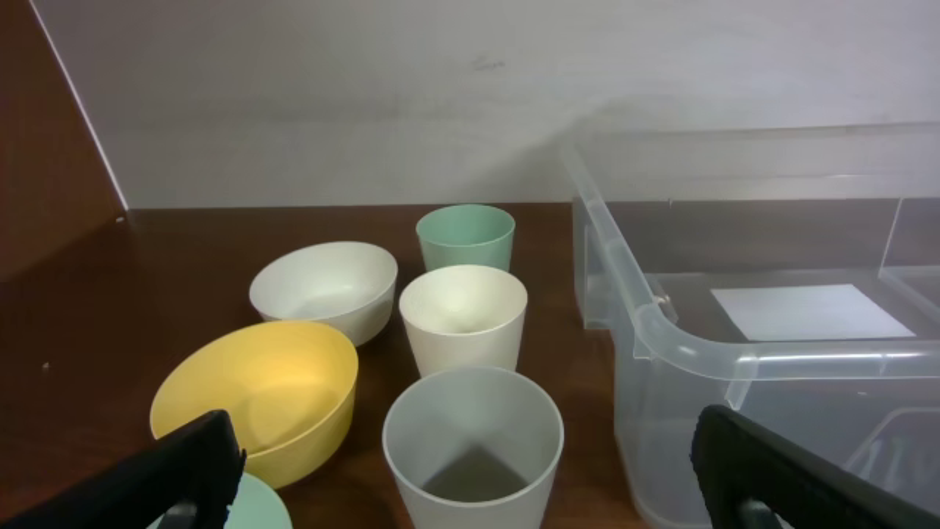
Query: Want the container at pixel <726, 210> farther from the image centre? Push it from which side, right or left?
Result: Left.
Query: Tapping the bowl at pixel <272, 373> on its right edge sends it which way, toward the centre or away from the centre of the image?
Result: Away from the centre.
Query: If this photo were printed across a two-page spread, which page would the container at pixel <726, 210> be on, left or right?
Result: Right.
